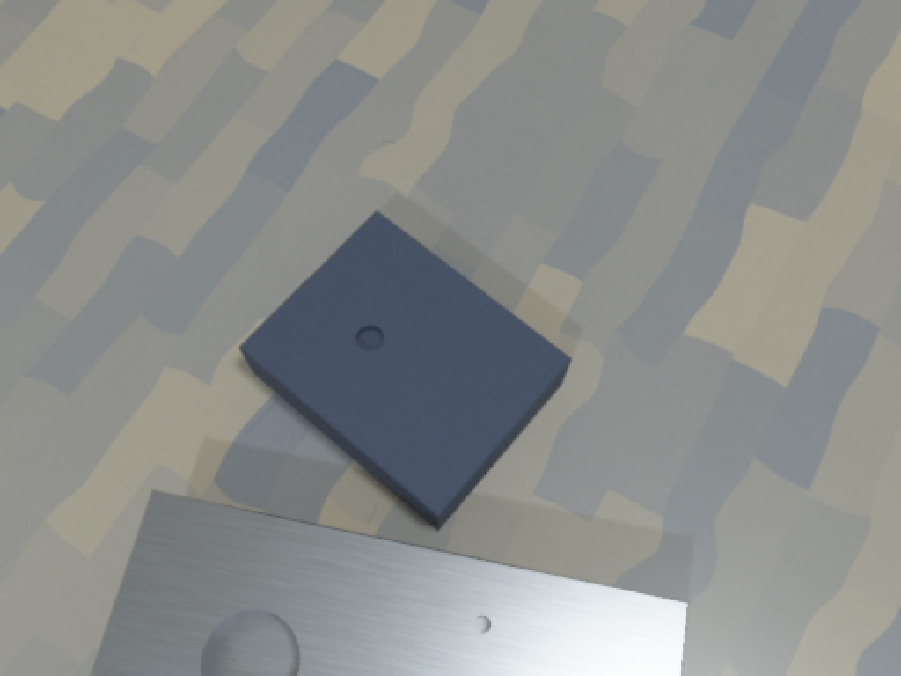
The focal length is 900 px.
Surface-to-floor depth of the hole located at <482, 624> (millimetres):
4
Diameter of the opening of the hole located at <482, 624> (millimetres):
4
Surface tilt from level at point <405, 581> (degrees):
0
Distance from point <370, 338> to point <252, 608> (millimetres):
77
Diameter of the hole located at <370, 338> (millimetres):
8
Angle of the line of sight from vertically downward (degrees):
22
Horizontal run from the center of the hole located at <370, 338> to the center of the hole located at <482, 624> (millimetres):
80
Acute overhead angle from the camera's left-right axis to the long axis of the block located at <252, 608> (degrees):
12
